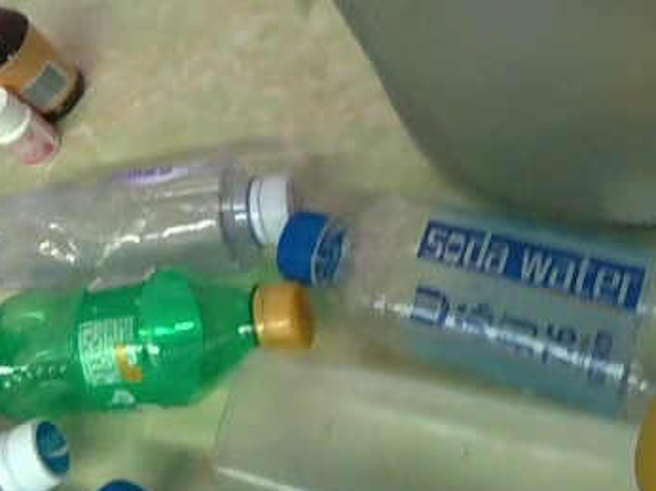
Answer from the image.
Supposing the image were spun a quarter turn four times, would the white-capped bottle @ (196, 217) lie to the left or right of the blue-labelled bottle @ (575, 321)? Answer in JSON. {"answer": "left"}
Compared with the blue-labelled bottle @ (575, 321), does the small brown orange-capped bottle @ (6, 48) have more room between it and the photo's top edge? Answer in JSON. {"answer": "no"}
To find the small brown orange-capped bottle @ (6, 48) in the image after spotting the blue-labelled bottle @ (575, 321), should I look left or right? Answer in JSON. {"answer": "left"}
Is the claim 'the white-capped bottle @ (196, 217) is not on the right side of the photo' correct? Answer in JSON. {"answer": "yes"}
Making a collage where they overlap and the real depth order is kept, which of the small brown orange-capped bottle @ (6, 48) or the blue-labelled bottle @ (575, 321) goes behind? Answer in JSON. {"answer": "the small brown orange-capped bottle"}
